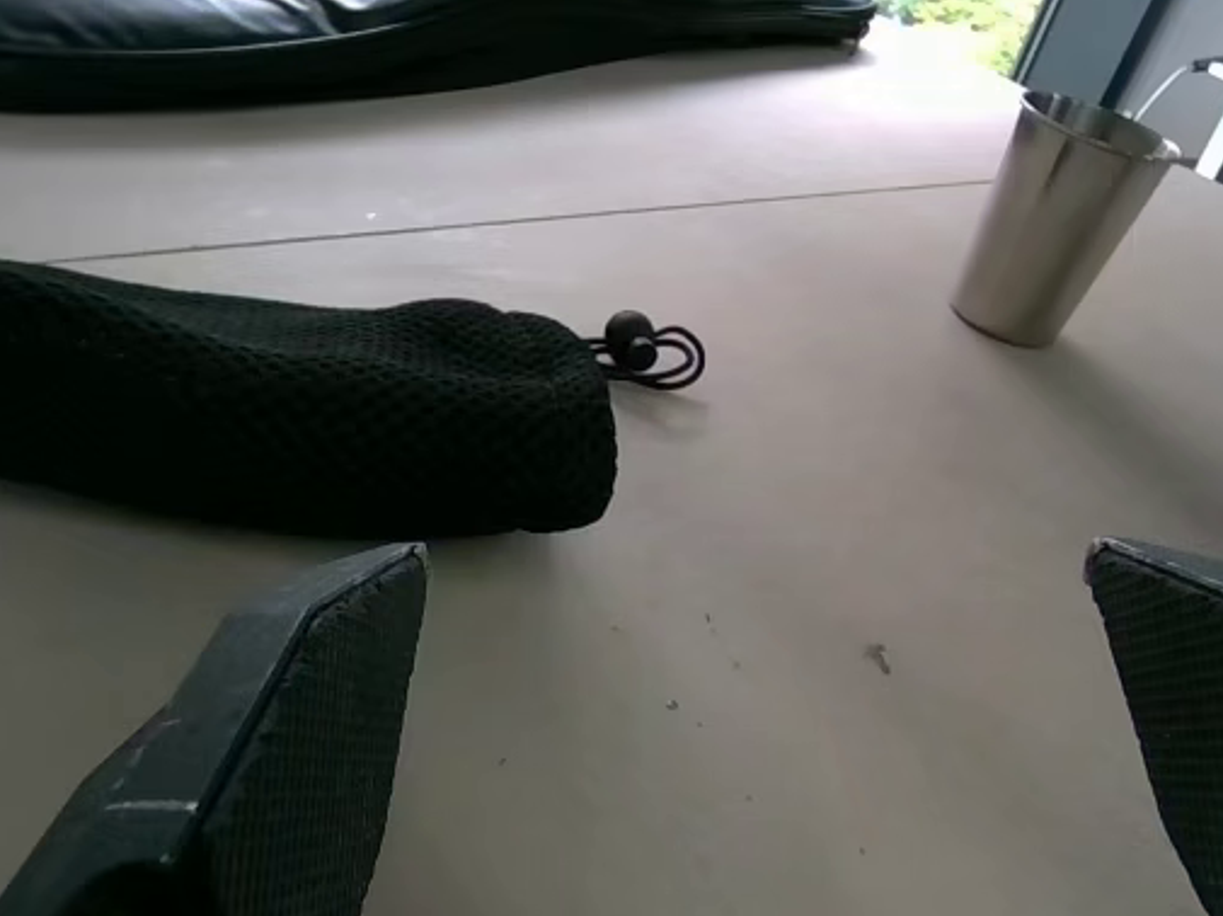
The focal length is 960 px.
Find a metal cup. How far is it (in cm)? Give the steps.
Location: (1083, 168)
Edge pixels: (1025, 345), (1106, 109)
Size in the image = sqrt((1106 - 1025)^2 + (345 - 109)^2) = 250 px
True size: about 8.8 cm
Depth = focal length * true size / size in the image = 960 * 8.8 / 250 = 33.8 cm
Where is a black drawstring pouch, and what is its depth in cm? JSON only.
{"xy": [437, 418], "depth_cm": 18.1}
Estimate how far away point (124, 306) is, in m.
0.177
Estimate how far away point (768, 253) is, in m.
0.363
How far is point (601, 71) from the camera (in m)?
0.505
